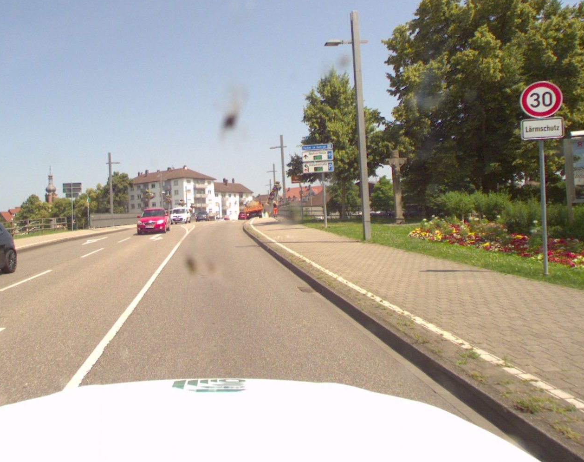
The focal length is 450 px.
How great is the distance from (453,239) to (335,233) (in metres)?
5.43

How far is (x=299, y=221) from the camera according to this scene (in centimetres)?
2970

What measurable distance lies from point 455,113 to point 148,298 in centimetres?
2396

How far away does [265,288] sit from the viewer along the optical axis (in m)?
8.69

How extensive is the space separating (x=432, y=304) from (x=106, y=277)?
6806 mm

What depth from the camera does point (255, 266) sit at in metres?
11.8

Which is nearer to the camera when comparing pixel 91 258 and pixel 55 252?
pixel 91 258

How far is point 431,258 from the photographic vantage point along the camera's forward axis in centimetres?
1095

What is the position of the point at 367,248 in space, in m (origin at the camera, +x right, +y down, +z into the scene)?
(1.95, 0.48, 13.41)

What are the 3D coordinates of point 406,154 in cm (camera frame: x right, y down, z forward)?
(613, -432, 2709)

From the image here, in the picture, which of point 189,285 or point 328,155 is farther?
point 328,155

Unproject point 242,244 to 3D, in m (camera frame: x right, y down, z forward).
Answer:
(-2.11, 0.52, 17.94)

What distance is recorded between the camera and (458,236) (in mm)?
15295

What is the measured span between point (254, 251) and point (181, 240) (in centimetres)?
587

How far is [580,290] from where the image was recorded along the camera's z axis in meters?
7.20

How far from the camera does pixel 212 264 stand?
11898 mm

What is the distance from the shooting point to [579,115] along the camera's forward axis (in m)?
25.1

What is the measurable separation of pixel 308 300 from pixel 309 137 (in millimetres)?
22461

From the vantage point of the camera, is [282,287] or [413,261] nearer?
[282,287]

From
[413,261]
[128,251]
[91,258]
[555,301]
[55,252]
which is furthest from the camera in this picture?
[55,252]

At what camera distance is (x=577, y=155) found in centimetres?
1577

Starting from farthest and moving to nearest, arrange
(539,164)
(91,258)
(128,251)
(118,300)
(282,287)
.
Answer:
(539,164)
(128,251)
(91,258)
(282,287)
(118,300)

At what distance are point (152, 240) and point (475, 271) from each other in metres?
14.5
